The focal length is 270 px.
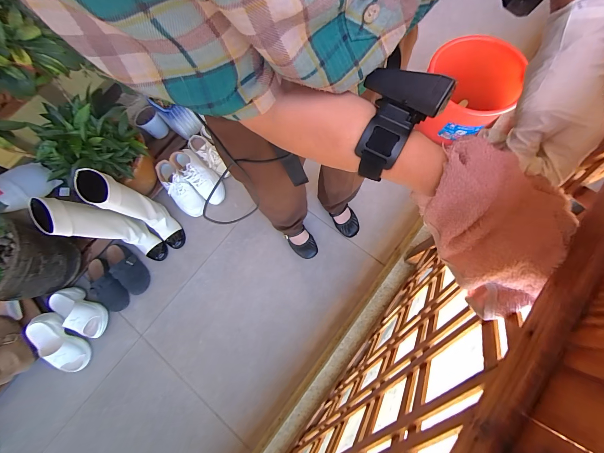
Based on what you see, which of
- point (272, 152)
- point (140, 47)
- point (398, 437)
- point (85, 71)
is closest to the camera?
point (140, 47)

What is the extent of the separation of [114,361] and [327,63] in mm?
1253

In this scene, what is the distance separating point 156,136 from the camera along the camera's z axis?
1.25 m

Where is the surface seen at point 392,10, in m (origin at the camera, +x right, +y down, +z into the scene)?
(0.066, -0.156, 0.196)

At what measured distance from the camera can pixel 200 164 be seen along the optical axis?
1124 millimetres

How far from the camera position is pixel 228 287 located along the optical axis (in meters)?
1.10

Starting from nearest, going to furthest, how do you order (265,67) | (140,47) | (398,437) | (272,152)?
(140,47) → (265,67) → (398,437) → (272,152)

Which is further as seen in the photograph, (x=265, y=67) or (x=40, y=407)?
(x=40, y=407)

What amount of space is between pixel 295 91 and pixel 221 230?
100.0 centimetres

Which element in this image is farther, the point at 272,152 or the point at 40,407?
the point at 40,407

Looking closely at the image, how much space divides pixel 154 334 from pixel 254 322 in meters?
0.39

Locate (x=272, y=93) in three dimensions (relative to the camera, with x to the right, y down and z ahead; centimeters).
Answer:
(-2.5, -11.1, 22.6)

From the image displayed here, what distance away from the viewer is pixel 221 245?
1.15 meters

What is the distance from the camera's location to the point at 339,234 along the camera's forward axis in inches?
43.20

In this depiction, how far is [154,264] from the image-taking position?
1.13 metres

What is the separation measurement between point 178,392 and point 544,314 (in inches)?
45.45

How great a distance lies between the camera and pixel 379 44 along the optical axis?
215 mm

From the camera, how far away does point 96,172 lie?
820 millimetres

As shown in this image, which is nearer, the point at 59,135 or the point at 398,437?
the point at 398,437

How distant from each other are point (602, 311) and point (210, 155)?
120.3 centimetres

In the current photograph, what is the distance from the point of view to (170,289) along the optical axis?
1.10 meters

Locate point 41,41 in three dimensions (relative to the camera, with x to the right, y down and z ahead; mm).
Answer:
(-673, -478, 702)

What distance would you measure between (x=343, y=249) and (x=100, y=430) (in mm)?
1074
